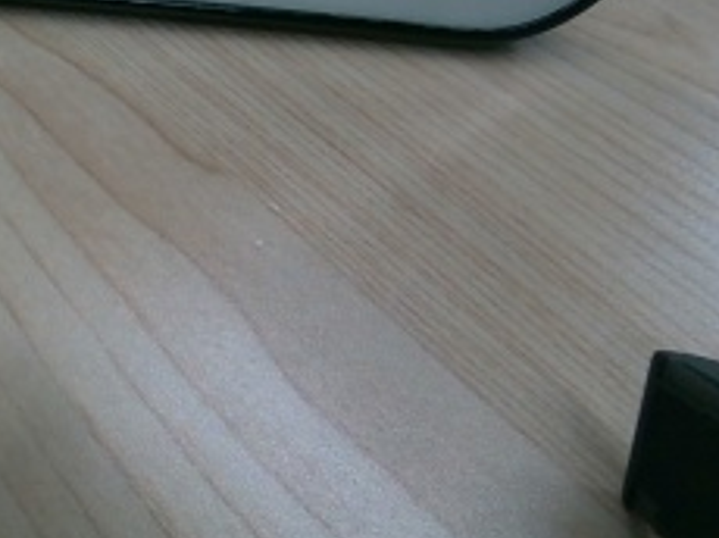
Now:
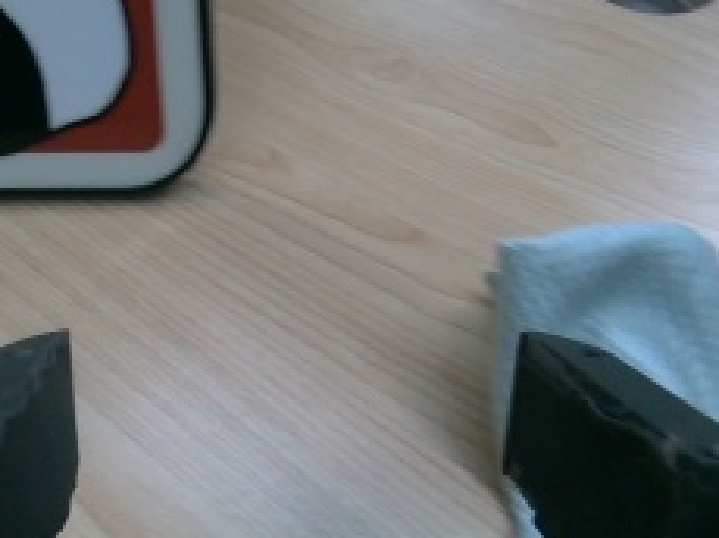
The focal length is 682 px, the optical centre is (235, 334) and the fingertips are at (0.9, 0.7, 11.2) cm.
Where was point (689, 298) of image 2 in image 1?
out of view
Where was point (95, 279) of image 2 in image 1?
[427, 174]
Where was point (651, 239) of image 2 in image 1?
out of view
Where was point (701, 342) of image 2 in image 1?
out of view
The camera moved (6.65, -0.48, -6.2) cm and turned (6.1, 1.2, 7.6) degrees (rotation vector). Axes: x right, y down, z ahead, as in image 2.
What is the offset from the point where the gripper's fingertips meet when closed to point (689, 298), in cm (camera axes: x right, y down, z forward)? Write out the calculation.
Same point in image 1: out of view, so can't triangulate
Depth by eye ≈ 14.3 cm
Right of the camera = (x - centre x) × depth / focal length = (689 - 235) × 14.3 / 682 = 9.5 cm
Down from the camera = (y - centre y) × depth / focal length = (298 - 334) × 14.3 / 682 = -0.8 cm
Offset = (right, down, depth) - fingertips = (9.5, -0.8, 14.3) - (0.9, 0.7, 11.2) = (8.6, -1.5, 3.1) cm
Would the fingertips close on that exact spot? no
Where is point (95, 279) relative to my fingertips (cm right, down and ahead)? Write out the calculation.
Same point in image 1: (427, 174)
Lens distortion: small
Corrected for the turn = (427, 174) rotated by (-6.1, -1.2, -7.6) degrees = (390, 227)
Shift in x = 390 - 95 = 295 px
Pixels from centre = 390 - 235 = 155 px
Depth = (focal length × move right - pixels from centre × move ahead) / shift = (682 × 6.65 - 155 × (-6.2)) / 295 = (4535.3 - (-961)) / 295 = 5496.3 / 295 = 18.6 cm
Right of the camera = (x - centre x) × depth / focal length = (95 - 235) × 18.6 / 682 = -3.8 cm
Down from the camera = (y - centre y) × depth / focal length = (279 - 334) × 18.6 / 682 = -1.5 cm
Offset = (right, down, depth) - fingertips = (-3.8, -1.5, 18.6) - (0.9, 0.7, 11.2) = (-4.7, -2.2, 7.4) cm
Would the fingertips close on that exact spot? no
